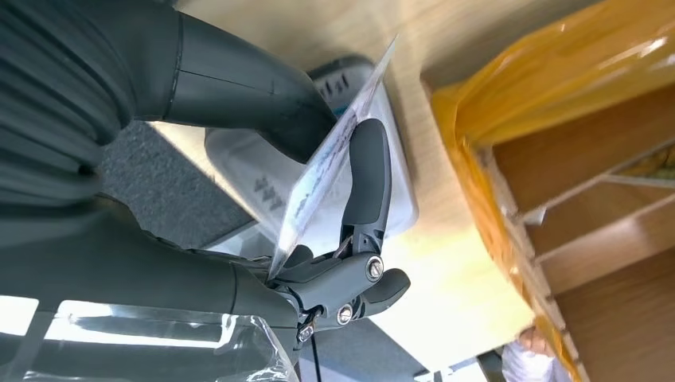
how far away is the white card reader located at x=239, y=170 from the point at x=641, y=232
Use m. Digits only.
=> 0.239
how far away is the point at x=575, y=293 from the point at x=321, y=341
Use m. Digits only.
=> 2.164
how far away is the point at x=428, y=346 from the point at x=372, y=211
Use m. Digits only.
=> 0.417
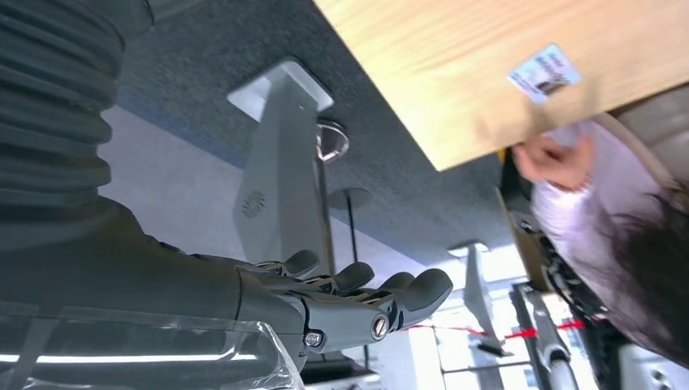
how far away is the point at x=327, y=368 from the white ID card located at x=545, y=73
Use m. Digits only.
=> 0.845
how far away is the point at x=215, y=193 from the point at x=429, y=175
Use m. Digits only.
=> 1.235
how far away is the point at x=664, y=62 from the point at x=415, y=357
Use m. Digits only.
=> 4.994
